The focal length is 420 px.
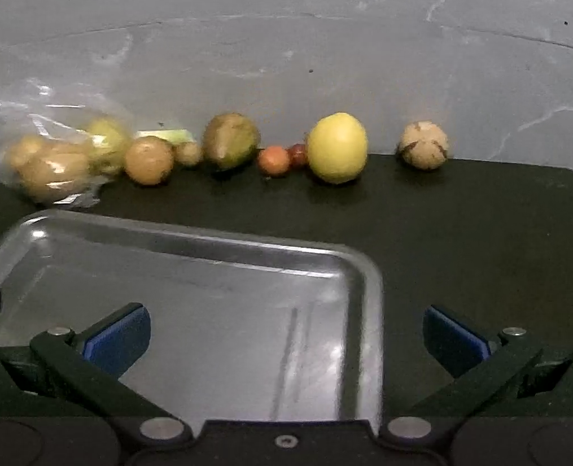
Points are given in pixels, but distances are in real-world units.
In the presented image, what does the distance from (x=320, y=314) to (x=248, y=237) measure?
0.08 metres

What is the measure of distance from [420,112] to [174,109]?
10.16 inches

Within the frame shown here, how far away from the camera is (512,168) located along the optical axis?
0.41 metres

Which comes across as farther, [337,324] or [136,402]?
[337,324]

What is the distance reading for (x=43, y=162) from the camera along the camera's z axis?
1.113 ft

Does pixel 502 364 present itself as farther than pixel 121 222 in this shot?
No

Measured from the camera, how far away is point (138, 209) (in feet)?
1.19

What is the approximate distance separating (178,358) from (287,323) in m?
0.07

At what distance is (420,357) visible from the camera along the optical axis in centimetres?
24.4

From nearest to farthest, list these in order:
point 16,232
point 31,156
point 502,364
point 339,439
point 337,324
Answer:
point 339,439 → point 502,364 → point 337,324 → point 16,232 → point 31,156

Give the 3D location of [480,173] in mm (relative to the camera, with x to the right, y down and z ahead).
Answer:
(201, -60, 404)

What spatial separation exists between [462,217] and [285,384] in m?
0.22

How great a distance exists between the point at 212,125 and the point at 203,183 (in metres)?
0.06

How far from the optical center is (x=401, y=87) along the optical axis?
39.3cm

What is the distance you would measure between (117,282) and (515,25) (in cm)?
42.5

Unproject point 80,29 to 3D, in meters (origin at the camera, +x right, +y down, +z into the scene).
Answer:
(-0.220, -0.212, 0.374)

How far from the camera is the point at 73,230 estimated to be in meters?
0.33

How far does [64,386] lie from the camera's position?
0.07 meters

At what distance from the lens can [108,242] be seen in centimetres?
32.0

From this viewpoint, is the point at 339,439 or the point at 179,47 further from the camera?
the point at 179,47

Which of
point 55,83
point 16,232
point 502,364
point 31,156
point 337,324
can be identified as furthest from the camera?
point 55,83

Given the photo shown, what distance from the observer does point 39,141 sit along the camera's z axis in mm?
368

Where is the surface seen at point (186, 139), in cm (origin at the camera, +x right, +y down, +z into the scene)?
(-10.8, -9.9, 43.7)
